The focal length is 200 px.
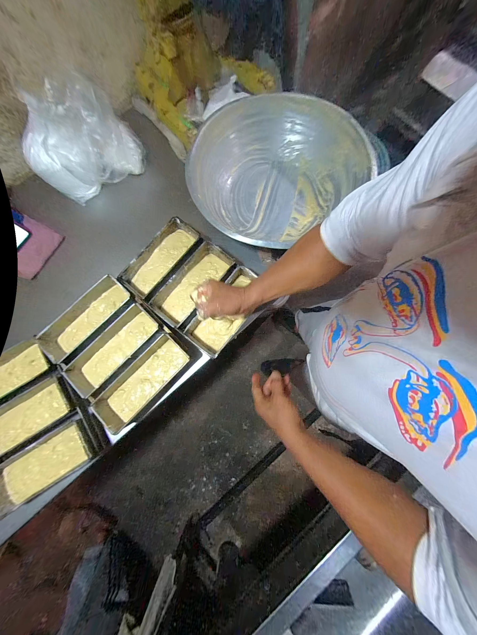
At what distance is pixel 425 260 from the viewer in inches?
7.15

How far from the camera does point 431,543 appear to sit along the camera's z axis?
0.24m

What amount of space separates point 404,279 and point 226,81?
859 mm

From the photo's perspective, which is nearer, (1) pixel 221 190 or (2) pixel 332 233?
(2) pixel 332 233

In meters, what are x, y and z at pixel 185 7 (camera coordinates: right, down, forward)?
(-0.141, -0.819, 0.532)

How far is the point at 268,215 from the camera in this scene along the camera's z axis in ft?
2.11

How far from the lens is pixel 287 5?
0.48 m

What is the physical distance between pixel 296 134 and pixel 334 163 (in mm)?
156

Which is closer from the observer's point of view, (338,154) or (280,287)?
(280,287)

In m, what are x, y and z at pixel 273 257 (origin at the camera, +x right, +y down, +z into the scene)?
(0.105, -0.181, 0.606)

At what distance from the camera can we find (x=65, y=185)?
2.045 feet

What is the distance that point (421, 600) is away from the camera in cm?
22.6

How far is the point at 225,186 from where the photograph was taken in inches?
25.16

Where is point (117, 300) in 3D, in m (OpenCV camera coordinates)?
(-0.338, -0.046, 0.561)

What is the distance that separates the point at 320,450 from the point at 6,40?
3.942 ft

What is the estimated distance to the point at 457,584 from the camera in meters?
0.20

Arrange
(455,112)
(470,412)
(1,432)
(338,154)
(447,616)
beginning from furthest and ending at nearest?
(338,154) > (1,432) > (447,616) > (455,112) > (470,412)

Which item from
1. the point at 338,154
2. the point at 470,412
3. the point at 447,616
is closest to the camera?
the point at 470,412

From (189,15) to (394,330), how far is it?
94.6cm

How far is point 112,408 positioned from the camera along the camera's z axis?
50.6 centimetres

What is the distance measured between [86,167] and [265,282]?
26.51 inches

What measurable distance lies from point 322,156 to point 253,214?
269mm

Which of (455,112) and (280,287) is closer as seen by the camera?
(455,112)
